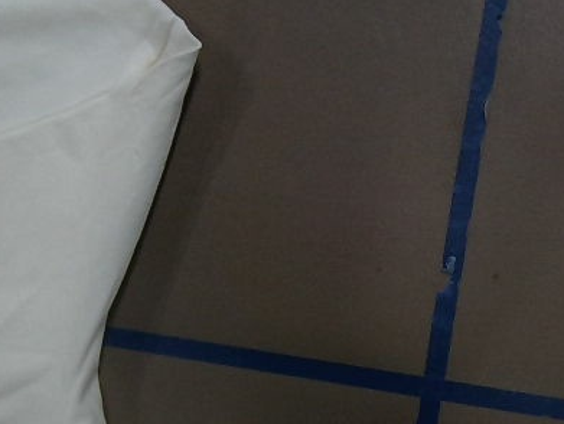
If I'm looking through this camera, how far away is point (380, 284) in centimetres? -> Around 31.0 cm
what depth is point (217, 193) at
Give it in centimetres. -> Around 32.3 cm
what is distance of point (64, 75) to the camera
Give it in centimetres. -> Around 33.3 cm
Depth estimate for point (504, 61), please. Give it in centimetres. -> Around 30.0 cm
